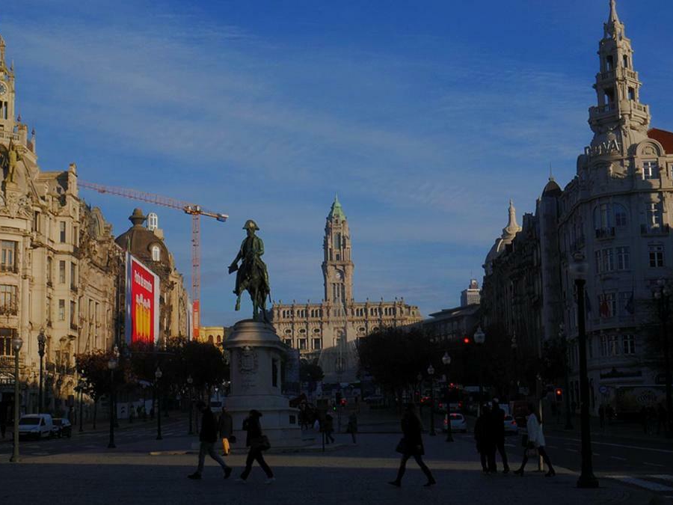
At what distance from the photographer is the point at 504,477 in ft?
76.6

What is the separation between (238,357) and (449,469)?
1576 centimetres

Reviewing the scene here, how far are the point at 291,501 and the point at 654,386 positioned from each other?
5538cm

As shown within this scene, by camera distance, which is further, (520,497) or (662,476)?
(662,476)

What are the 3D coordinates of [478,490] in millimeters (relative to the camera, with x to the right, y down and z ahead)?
(2852, 4762, 20008)

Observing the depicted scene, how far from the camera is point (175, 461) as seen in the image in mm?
32683

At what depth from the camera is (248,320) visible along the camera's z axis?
4175cm

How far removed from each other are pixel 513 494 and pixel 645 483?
464cm

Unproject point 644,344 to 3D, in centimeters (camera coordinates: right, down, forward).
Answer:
(2358, 705, 7608)

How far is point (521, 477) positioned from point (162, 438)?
38.0 metres

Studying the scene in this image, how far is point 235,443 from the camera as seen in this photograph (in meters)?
39.1

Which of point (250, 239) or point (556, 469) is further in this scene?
point (250, 239)

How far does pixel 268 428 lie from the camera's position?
39990mm

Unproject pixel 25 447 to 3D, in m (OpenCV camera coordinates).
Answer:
(-15.61, 9.82, 51.20)

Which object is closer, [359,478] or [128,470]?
[359,478]

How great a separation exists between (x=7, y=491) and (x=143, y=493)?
2.87 meters

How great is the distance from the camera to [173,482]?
23208mm

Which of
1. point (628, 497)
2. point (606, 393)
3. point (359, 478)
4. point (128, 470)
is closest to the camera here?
point (628, 497)

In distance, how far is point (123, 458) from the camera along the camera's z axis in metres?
35.8

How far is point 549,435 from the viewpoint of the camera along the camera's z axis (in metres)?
56.1

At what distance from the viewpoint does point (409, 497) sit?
18460mm

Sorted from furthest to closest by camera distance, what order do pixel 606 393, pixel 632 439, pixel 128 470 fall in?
pixel 606 393 → pixel 632 439 → pixel 128 470

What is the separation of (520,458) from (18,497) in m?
18.4
